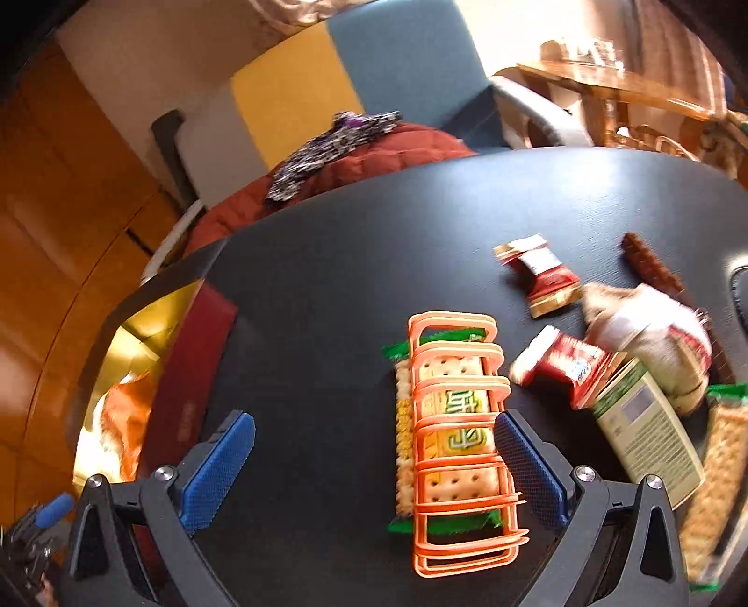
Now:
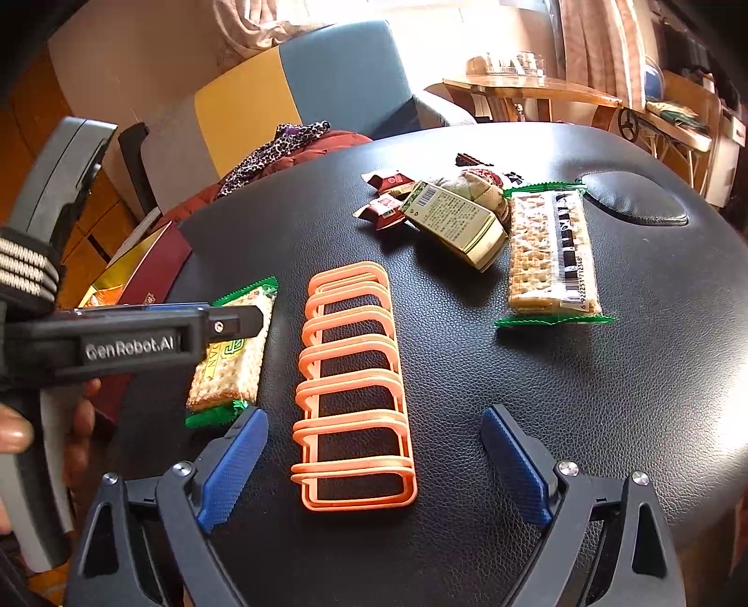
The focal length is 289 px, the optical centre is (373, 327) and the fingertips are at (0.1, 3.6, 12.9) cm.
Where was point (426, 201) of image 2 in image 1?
[635, 416]
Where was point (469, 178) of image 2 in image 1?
[682, 357]
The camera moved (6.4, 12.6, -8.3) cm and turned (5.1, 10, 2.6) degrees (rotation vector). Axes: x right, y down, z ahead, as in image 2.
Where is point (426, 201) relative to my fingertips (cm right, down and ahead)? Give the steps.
In image 1: (635, 416)
Lens distortion: too large to triangulate
Estimated depth: about 17.8 cm
Right of the camera: about 3.6 cm
Down from the camera: about -8.5 cm
Offset = (right, down, depth) - fingertips = (3.6, -8.5, 17.8) - (0.1, 3.6, 12.9) = (3.5, -12.1, 4.9) cm
Would closing now pinch that exact spot? no
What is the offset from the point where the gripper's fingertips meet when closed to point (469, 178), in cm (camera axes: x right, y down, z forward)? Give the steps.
In image 1: (682, 357)
Lens distortion: too large to triangulate
Estimated depth: about 18.2 cm
Right of the camera: about 7.1 cm
Down from the camera: about -11.0 cm
Offset = (right, down, depth) - fingertips = (7.1, -11.0, 18.2) - (0.1, 3.6, 12.9) = (7.0, -14.6, 5.3) cm
Would closing now pinch that exact spot? no
